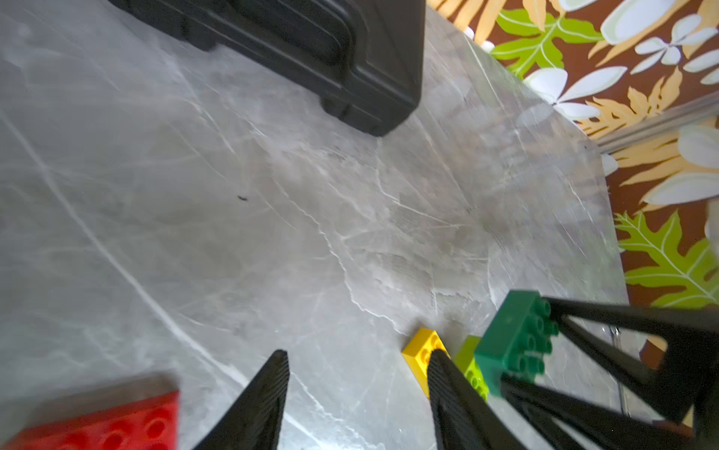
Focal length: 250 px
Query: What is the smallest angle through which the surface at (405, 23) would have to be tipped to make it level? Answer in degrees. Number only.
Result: 1
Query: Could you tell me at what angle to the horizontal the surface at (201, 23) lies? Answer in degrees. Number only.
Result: 86
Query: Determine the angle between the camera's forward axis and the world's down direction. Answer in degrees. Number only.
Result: 32
